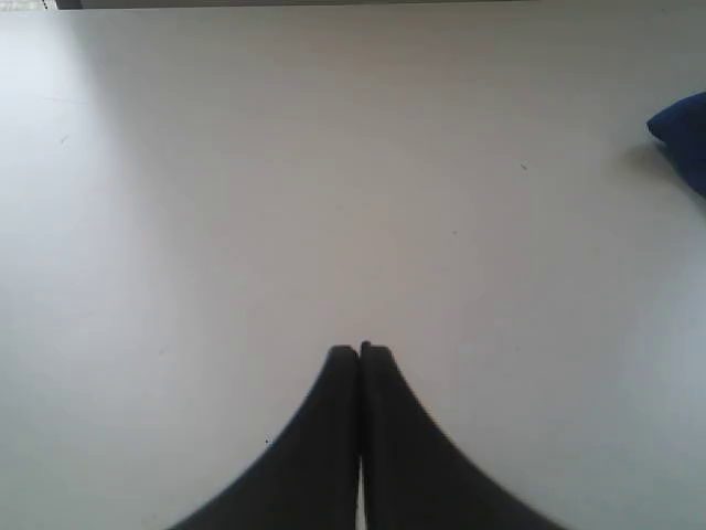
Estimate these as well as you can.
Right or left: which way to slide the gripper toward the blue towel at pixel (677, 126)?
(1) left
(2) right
2

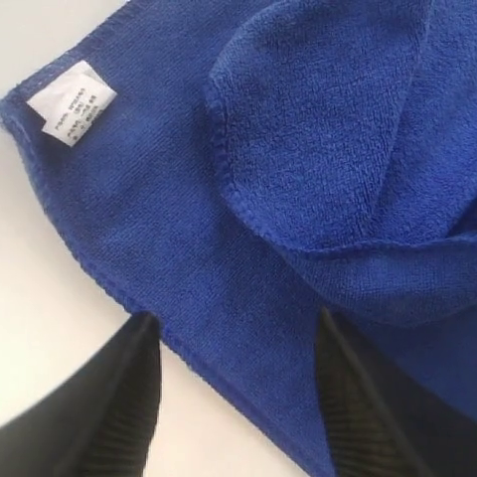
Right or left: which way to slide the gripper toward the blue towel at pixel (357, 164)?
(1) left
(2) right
2

